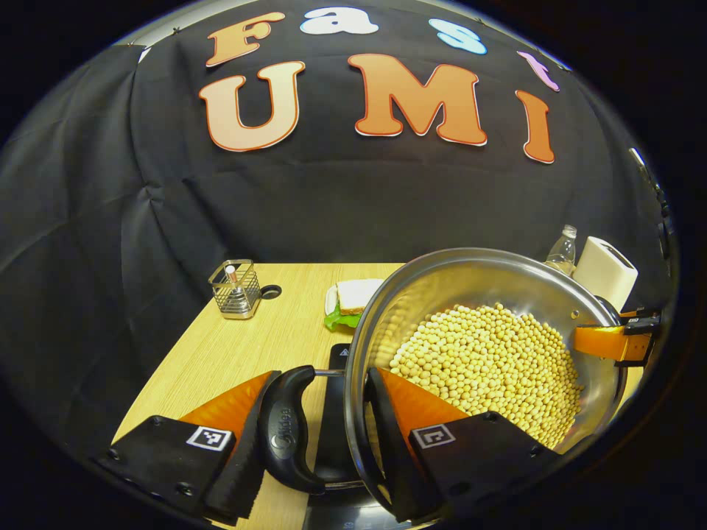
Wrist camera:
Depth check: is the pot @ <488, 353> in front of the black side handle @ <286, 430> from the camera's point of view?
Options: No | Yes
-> No
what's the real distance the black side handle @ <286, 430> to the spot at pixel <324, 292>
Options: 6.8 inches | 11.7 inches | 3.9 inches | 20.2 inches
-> 20.2 inches
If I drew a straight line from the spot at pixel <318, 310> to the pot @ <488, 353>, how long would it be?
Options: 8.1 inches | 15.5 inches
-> 15.5 inches
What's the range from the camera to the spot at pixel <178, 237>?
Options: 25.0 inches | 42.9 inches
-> 25.0 inches
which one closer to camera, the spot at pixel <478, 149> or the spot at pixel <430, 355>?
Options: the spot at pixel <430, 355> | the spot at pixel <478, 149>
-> the spot at pixel <430, 355>
